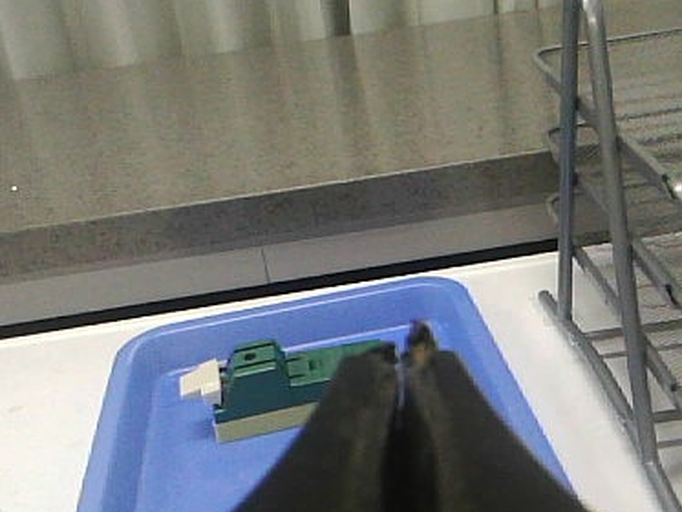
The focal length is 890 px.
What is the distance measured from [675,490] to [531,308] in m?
0.222

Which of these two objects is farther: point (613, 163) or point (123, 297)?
point (123, 297)

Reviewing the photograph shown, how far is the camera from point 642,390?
0.485 m

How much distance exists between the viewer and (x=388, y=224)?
763 millimetres

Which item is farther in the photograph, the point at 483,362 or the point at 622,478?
the point at 483,362

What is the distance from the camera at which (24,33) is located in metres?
1.290

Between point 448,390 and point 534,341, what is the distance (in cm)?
56.5

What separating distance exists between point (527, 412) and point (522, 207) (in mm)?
273

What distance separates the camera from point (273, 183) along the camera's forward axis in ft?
2.499

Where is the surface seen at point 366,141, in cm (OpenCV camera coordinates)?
(2.4, -10.7, 83.1)

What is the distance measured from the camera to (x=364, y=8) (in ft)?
4.214

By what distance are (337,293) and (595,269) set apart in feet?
0.670

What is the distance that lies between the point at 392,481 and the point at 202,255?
2.224ft

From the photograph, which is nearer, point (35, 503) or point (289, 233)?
point (35, 503)

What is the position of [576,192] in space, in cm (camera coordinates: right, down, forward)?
(16.2, -4.3, 60.4)

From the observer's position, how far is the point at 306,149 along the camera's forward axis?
2.734 feet

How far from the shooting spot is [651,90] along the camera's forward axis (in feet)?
2.080

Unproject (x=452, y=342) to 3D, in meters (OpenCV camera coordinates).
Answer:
(0.081, 0.063, 0.652)

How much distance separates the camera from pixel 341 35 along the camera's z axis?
1.308 m

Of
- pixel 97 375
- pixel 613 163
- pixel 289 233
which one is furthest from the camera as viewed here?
pixel 289 233

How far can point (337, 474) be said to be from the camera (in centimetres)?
8.8

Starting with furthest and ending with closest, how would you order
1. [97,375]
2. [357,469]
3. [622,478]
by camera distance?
[97,375], [622,478], [357,469]

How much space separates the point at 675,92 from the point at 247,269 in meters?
0.376
